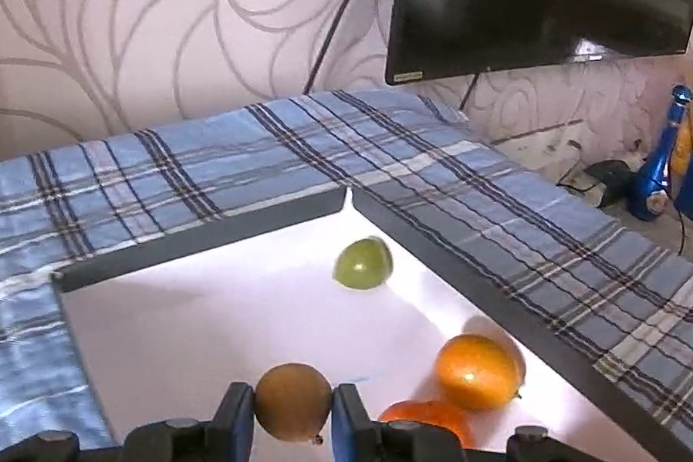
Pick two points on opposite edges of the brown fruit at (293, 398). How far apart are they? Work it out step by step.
True size ≈ 2.0 cm
Opposite edges: (293, 363), (293, 441)
Apparent size = 441 − 363 = 78 px
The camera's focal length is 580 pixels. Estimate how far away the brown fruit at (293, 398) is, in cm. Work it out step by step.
Distance = focal length × true size / apparent size = 580 × 2.0 / 78 = 14.9 cm
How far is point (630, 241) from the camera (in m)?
0.368
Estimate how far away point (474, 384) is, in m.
0.230
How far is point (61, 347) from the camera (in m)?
0.269
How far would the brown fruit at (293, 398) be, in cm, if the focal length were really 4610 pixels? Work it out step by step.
Distance = focal length × true size / apparent size = 4610 × 2.0 / 78 = 118.2 cm
